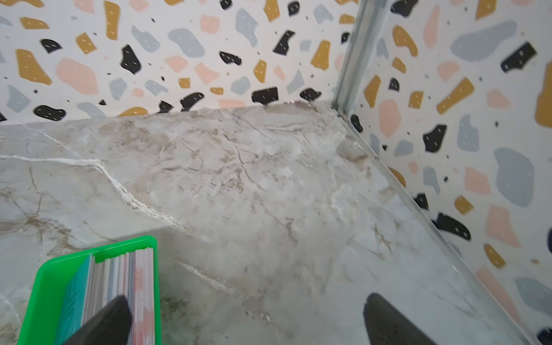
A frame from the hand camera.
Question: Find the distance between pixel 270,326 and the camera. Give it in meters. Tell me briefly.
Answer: Maybe 0.216 meters.

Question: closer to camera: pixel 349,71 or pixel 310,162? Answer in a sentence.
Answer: It looks like pixel 310,162 is nearer.

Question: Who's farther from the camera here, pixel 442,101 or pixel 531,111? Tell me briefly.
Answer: Pixel 442,101, by depth.

